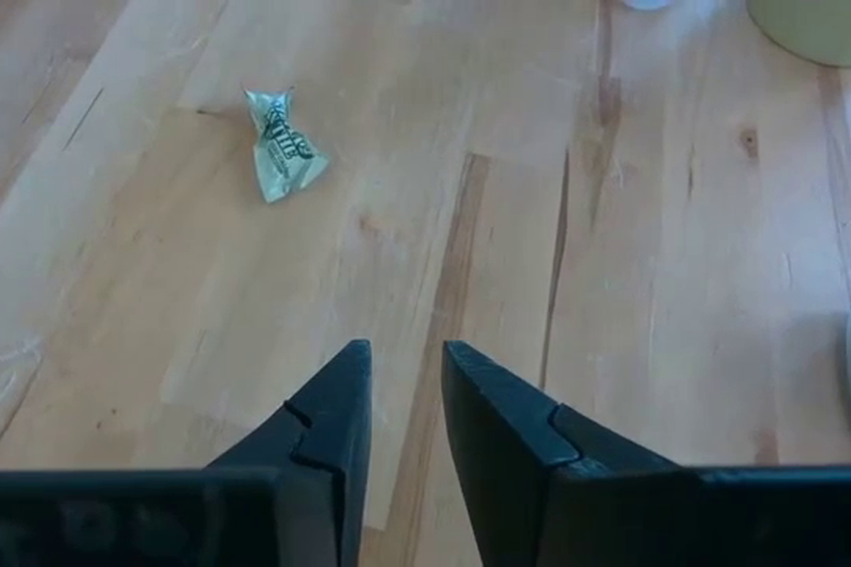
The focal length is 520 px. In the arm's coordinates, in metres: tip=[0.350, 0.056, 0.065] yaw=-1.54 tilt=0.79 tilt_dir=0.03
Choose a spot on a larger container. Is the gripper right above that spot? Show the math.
Larger container: pixel (821, 29)
Where the gripper would land: (398, 425)
Error right in the image ≈ 0.205 m
Error up in the image ≈ 0.183 m
Image right, in the arm's axes = (cos(yaw), sin(yaw)) = (cos(-1.54), sin(-1.54)) = (0.031, -1.000)
Image up, in the arm's axes = (-sin(yaw), cos(yaw)) = (1.000, 0.031)
Move = error right × image right + error up × image up = 0.205 × (0.031, -1.000) + 0.183 × (1.000, 0.031) = (0.189, -0.199) m
Goal = tip + move = (0.350, 0.056) + (0.189, -0.199) = (0.539, -0.143) m
Distance to move = √(0.189² + (-0.199)²) = 0.274 m
Lined up (within 0.02 m)? 0.274 ≥ 0.02, so no
